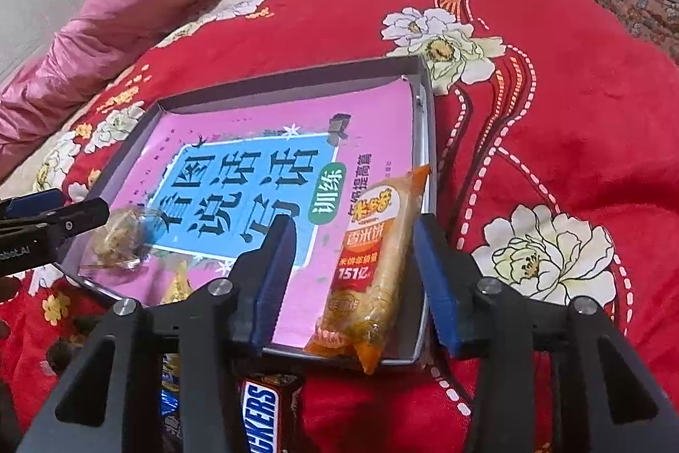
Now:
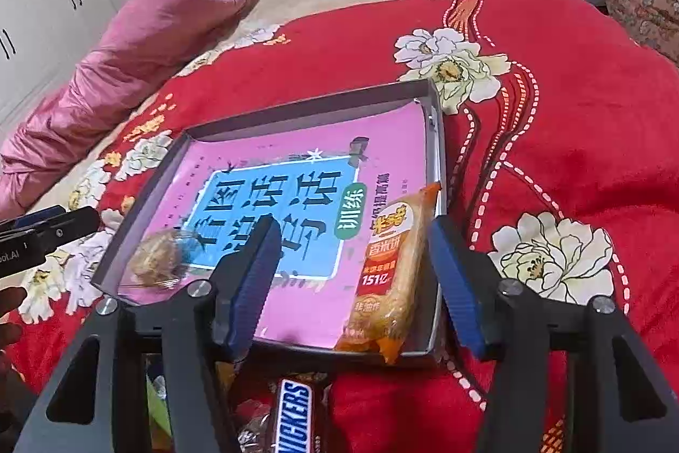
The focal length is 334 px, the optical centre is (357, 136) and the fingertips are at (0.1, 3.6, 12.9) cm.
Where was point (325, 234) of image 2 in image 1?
[298, 218]
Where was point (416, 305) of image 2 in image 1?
[399, 307]
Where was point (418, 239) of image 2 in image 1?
[404, 230]
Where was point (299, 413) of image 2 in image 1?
[265, 421]
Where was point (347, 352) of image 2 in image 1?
[320, 356]
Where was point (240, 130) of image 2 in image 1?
[214, 103]
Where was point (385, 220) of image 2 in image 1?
[366, 206]
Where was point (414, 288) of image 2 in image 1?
[398, 287]
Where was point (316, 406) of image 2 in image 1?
[284, 414]
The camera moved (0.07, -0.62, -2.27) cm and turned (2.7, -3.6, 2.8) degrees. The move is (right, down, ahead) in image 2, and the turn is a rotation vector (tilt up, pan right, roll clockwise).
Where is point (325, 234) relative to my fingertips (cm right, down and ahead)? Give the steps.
Same point in image 1: (298, 218)
Lens distortion: small
Without the rotation = (298, 218) rotated by (-2.7, 3.6, -2.8) degrees = (323, 236)
Disparity in x = 323 - 325 = -2 px, too small to triangulate
Depth by eye: about 22.6 cm
Right of the camera: about -2.2 cm
Down from the camera: about 6.9 cm
Offset = (right, down, depth) - fingertips = (-2.2, 6.9, 22.6) - (0.1, 3.6, 12.9) = (-2.3, 3.3, 9.7) cm
Would the fingertips close on that exact spot? no
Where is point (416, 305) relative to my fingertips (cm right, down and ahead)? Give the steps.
Same point in image 1: (399, 307)
Lens distortion: too large to triangulate
Depth by eye: about 13.7 cm
Right of the camera: about 2.7 cm
Down from the camera: about 7.7 cm
Offset = (right, down, depth) - fingertips = (2.7, 7.7, 13.7) - (0.1, 3.6, 12.9) = (2.6, 4.1, 0.8) cm
Would the fingertips close on that exact spot? no
